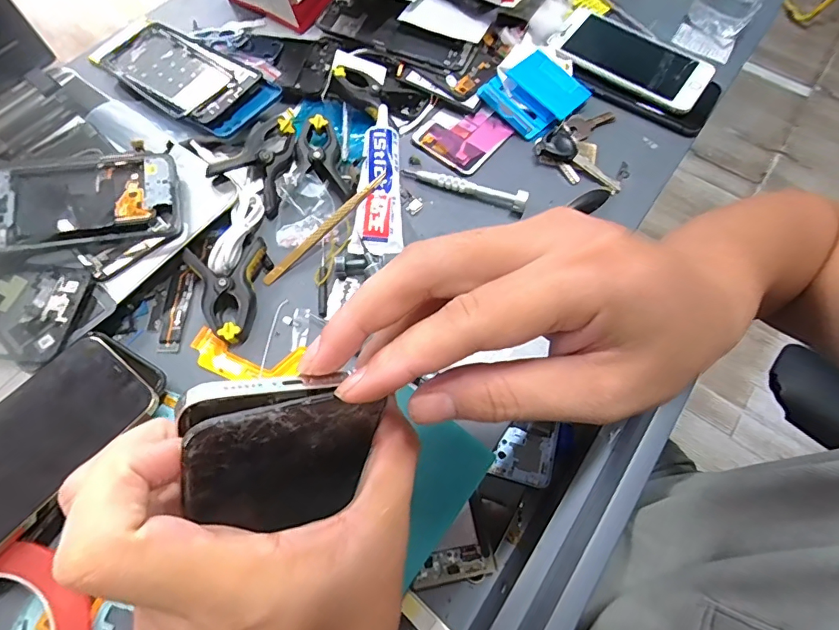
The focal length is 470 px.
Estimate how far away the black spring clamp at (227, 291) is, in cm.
36.2
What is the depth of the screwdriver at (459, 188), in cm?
41.2
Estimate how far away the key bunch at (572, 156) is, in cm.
43.7
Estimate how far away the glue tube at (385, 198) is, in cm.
40.1
